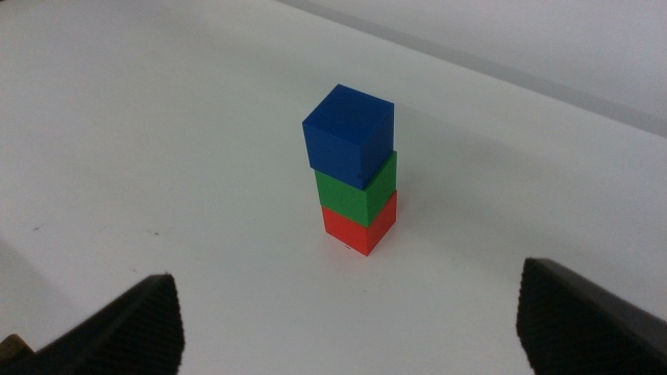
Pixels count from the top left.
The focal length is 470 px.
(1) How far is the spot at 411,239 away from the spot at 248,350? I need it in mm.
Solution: 182
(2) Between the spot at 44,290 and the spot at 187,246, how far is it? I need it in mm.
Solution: 142
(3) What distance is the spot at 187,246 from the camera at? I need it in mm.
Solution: 477
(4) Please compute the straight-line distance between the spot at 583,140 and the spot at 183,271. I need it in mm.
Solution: 445
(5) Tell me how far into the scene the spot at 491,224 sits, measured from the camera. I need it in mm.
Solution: 464
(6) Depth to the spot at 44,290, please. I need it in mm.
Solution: 464
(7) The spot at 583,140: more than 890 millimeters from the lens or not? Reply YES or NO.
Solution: NO
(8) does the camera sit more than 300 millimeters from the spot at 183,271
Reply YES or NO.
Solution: YES
